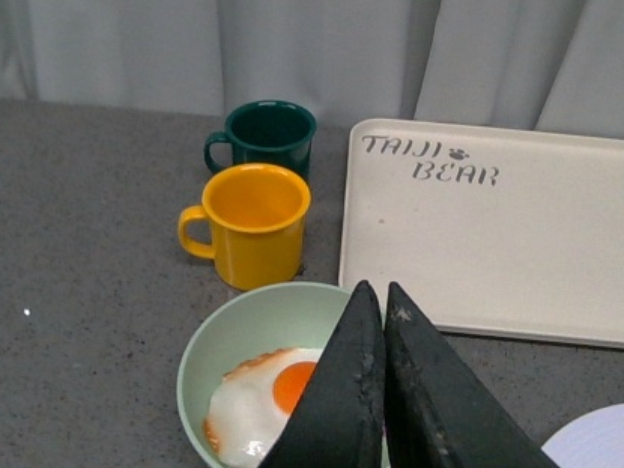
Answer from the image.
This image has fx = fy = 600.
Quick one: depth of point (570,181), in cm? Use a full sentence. Point (570,181) has a depth from the camera of 57.7 centimetres.
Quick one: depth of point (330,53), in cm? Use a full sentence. Point (330,53) has a depth from the camera of 58.3 centimetres.
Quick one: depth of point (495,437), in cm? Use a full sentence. Point (495,437) has a depth from the camera of 6.8 centimetres.
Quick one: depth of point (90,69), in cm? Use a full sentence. Point (90,69) has a depth from the camera of 62.5 centimetres.
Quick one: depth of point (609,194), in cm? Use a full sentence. Point (609,194) has a depth from the camera of 56.4 centimetres.
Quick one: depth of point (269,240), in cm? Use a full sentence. Point (269,240) has a depth from the camera of 40.6 centimetres.
